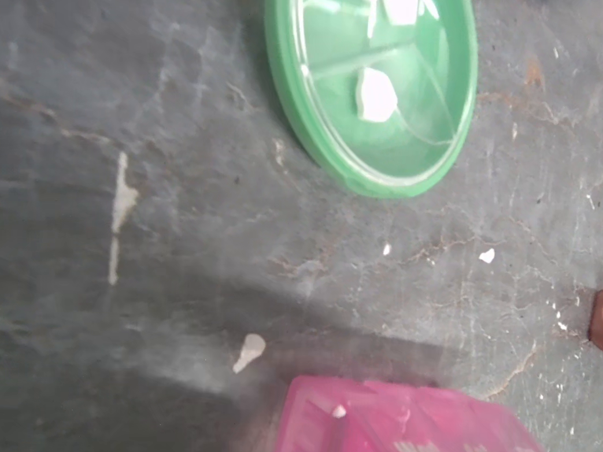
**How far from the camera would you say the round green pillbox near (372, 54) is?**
11.3cm

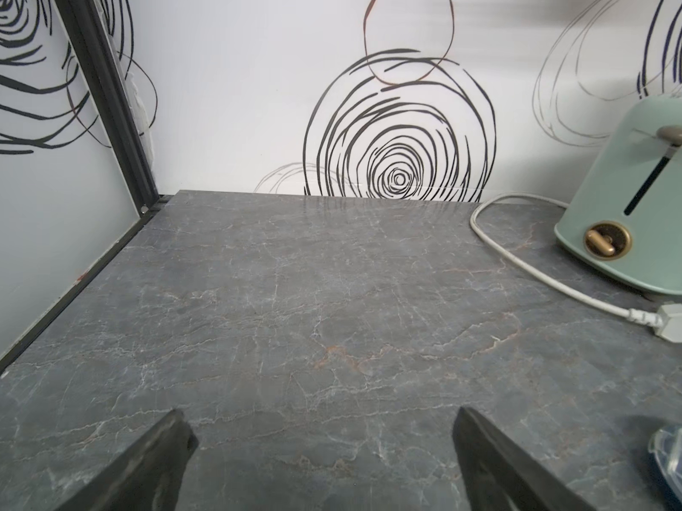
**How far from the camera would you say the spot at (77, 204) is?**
33.8cm

